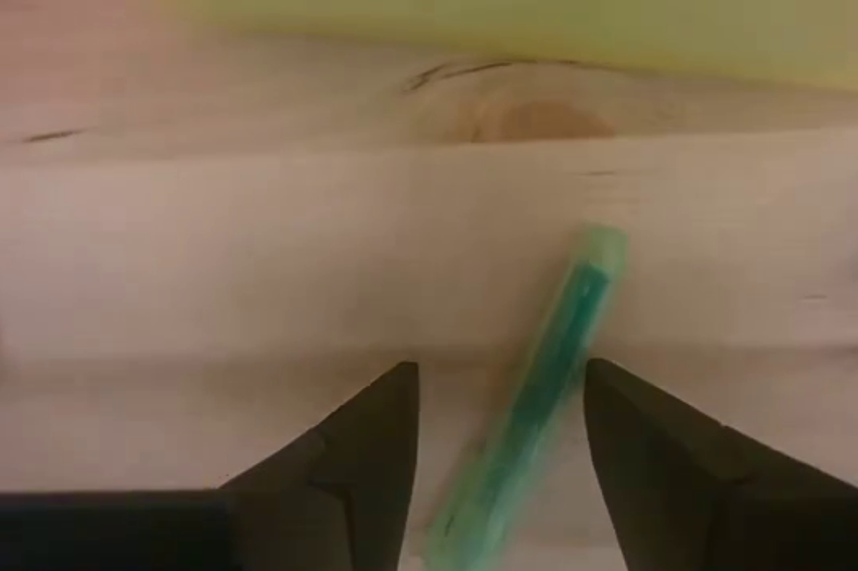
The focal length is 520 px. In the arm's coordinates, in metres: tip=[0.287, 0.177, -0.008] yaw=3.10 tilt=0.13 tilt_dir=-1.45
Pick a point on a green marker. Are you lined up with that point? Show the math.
Green marker: pixel (540, 378)
Where the gripper would land: (505, 372)
Error right in the image ≈ 0.008 m
Error up in the image ≈ -0.002 m
Image right, in the arm's axes = (cos(yaw), sin(yaw)) = (cos(3.10), sin(3.10)) = (-0.999, 0.042)
Image up, in the arm's axes = (-sin(yaw), cos(yaw)) = (-0.042, -0.999)
Move = error right × image right + error up × image up = 0.008 × (-0.999, 0.042) + (-0.002) × (-0.042, -0.999) = (-0.008, 0.002) m
Goal = tip + move = (0.287, 0.177) + (-0.008, 0.002) = (0.279, 0.179) m
Distance to move = √((-0.008)² + 0.002²) = 0.008 m
Lined up (within 0.02 m)? 0.008 < 0.02, so yes
